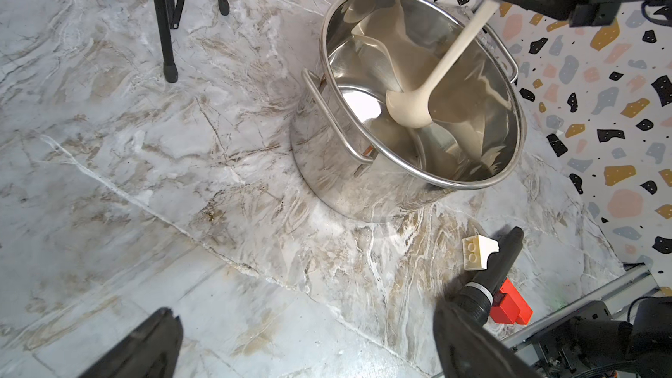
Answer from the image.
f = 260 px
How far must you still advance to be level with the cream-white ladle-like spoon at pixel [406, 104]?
35.8 centimeters more.
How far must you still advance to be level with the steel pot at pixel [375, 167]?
16.5 centimeters more.
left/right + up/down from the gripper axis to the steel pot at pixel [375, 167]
Move the gripper 6.6 centimeters right and 2.3 centimeters down.
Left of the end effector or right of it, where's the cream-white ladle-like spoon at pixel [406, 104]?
That's right.
